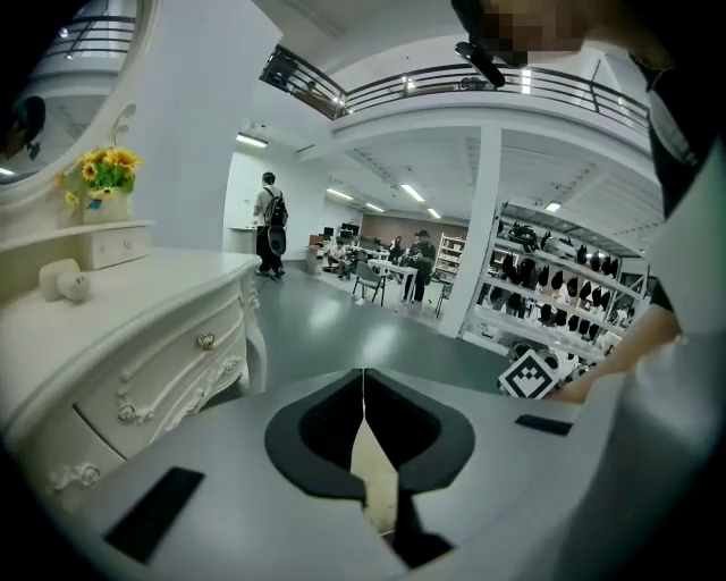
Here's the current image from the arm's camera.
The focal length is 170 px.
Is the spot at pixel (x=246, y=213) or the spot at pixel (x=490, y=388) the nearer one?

The spot at pixel (x=490, y=388)

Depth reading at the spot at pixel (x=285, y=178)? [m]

About 3.3 m

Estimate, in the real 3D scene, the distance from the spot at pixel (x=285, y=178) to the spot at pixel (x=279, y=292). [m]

About 2.7 m

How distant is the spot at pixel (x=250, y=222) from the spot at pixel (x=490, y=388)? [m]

About 4.4 m

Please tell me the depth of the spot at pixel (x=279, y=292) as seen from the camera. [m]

About 2.3 m

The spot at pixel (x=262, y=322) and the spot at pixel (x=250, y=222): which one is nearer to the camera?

The spot at pixel (x=262, y=322)

